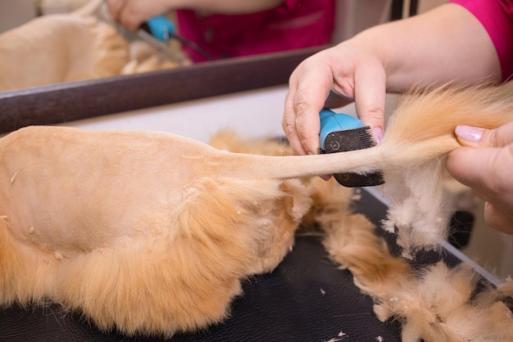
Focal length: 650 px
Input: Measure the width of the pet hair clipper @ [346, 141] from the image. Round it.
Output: 0.04m.
